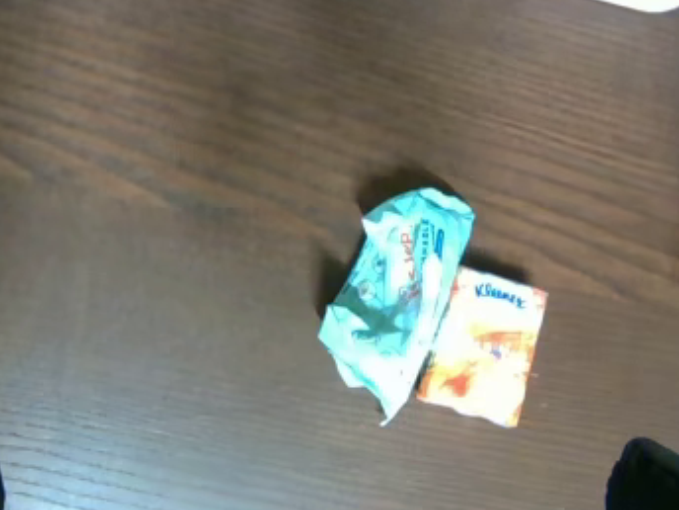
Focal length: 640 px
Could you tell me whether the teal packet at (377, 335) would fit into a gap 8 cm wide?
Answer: yes
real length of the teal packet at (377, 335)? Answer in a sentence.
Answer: In the real world, the longest dimension of the teal packet at (377, 335) is about 10.9 cm.
